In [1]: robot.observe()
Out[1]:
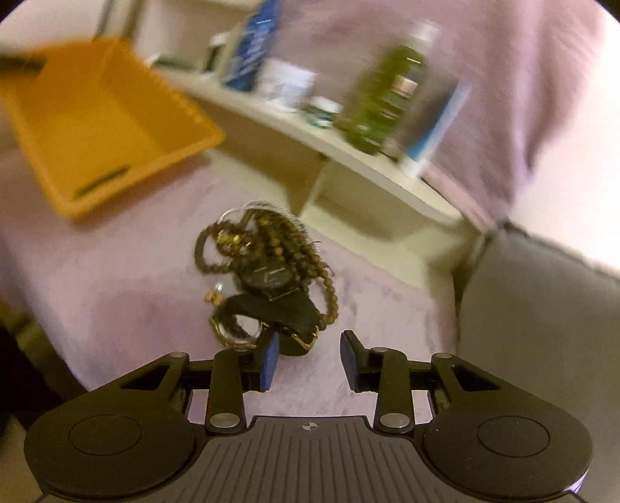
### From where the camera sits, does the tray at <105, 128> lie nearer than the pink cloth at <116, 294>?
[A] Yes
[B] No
[B] No

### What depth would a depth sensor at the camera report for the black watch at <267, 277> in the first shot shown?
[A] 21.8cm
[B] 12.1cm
[A] 21.8cm

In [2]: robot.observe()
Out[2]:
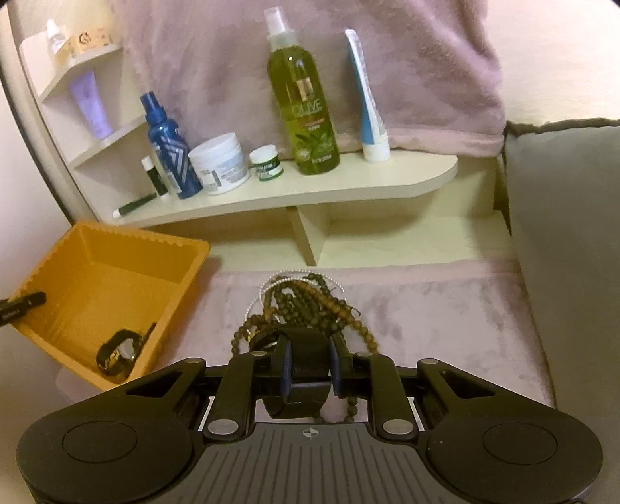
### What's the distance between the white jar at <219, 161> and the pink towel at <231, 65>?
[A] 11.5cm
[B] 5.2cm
[A] 11.5cm

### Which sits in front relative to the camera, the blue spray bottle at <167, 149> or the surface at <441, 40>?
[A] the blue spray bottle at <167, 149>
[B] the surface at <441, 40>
[B] the surface at <441, 40>

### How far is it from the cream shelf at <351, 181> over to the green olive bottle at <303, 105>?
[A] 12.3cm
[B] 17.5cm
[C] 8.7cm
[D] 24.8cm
[C] 8.7cm

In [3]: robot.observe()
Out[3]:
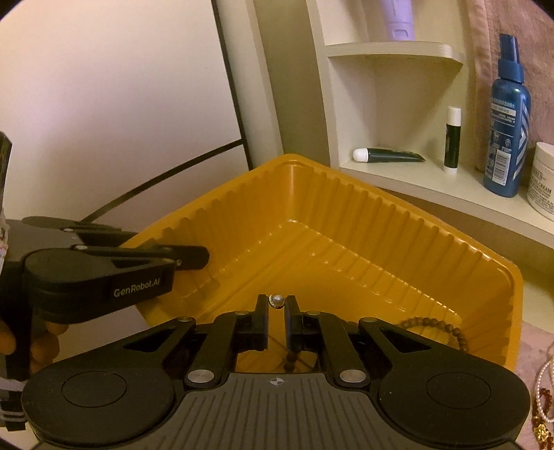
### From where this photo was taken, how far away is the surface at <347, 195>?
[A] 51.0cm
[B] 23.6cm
[B] 23.6cm

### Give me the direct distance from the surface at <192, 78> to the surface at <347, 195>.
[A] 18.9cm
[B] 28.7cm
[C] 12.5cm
[B] 28.7cm

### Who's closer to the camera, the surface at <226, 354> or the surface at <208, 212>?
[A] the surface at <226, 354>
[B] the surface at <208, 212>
[A] the surface at <226, 354>

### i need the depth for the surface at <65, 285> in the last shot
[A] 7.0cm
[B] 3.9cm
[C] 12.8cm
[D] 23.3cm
[A] 7.0cm

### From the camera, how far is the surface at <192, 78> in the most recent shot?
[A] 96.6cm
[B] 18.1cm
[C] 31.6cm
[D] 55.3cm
[C] 31.6cm

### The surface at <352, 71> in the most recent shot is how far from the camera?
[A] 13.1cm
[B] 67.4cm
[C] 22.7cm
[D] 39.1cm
[C] 22.7cm

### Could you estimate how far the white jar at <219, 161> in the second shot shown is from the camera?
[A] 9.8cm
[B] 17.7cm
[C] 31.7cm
[C] 31.7cm

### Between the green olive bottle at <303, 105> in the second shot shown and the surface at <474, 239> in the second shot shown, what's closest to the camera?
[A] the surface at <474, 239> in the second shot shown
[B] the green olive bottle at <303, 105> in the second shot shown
[B] the green olive bottle at <303, 105> in the second shot shown

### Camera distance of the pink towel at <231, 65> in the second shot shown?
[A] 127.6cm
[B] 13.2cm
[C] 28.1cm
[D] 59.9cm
[C] 28.1cm

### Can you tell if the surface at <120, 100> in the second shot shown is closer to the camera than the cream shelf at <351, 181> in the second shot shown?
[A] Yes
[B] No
[B] No

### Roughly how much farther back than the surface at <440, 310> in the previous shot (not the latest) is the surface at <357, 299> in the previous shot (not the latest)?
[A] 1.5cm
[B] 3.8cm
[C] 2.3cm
[B] 3.8cm

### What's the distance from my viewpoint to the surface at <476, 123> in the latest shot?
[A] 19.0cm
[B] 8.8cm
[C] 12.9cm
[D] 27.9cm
[A] 19.0cm

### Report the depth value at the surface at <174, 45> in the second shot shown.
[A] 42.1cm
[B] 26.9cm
[B] 26.9cm

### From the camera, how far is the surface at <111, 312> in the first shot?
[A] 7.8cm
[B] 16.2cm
[B] 16.2cm

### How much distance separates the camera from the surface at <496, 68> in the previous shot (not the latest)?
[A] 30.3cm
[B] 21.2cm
[B] 21.2cm

